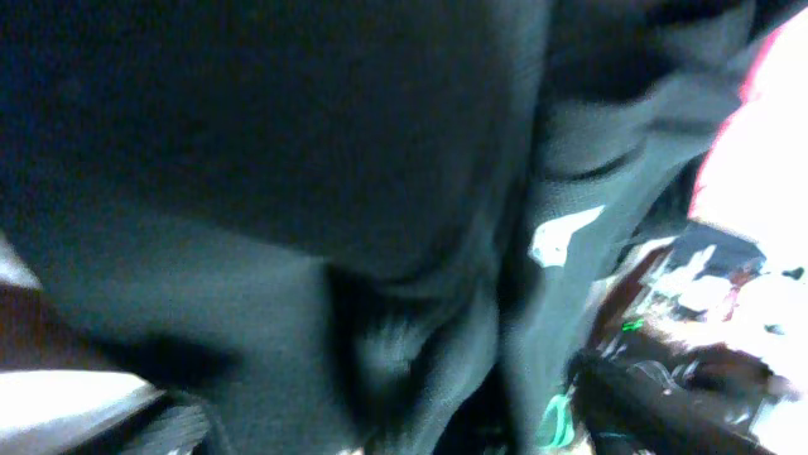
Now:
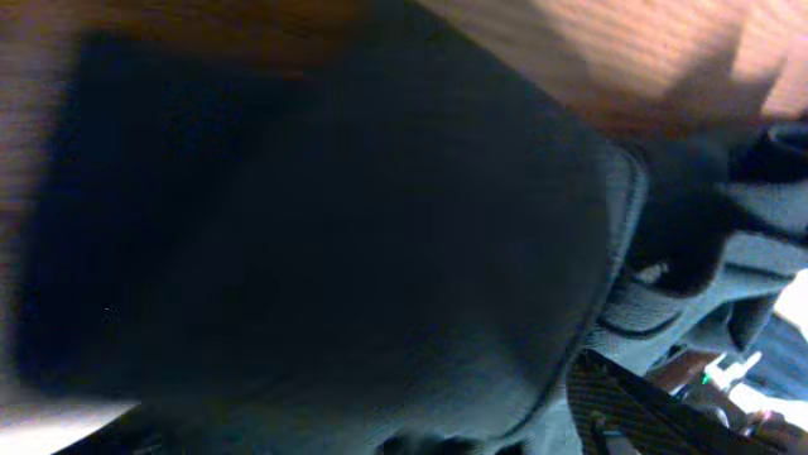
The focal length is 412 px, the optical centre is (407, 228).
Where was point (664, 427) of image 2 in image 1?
on the gripper
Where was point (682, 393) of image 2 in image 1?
[610, 345]
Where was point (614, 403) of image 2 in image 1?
on the gripper
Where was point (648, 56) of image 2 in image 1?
out of view
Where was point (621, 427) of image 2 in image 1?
on the gripper
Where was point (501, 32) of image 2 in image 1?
out of view
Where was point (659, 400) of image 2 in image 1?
on the gripper
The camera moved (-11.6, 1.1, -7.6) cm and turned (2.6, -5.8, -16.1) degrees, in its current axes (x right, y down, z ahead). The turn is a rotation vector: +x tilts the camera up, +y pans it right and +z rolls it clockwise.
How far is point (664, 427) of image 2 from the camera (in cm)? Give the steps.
In image 1: it moves with the camera, so can't triangulate
Estimated depth: about 6.2 cm
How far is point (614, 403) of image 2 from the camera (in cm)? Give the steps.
In image 1: it moves with the camera, so can't triangulate
Estimated depth: about 7.6 cm
